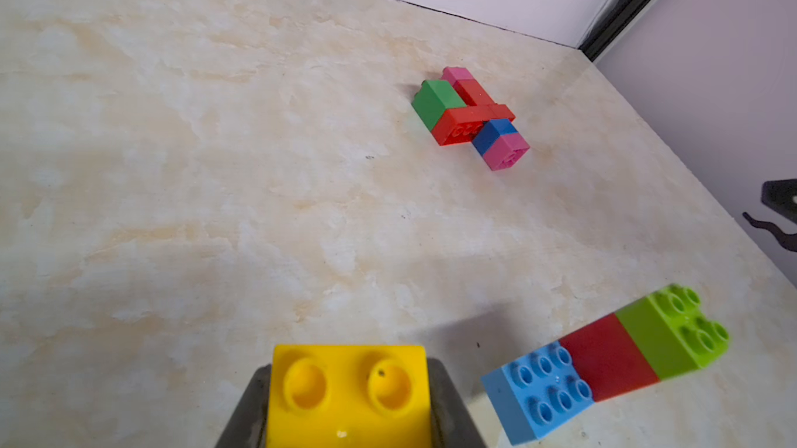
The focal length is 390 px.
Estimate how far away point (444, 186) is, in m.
0.357
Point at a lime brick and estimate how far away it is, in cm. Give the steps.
Pixel: (681, 341)
Edge pixels: (641, 352), (701, 311)
Span in pixels = √((701 − 641)² + (352 − 311)²) = 73 px
Actual span ≈ 3.5 cm
Distance = focal length × actual span / span in pixels = 390 × 3.5 / 73 = 18.7 cm
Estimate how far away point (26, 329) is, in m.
0.182
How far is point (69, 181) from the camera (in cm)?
23.0
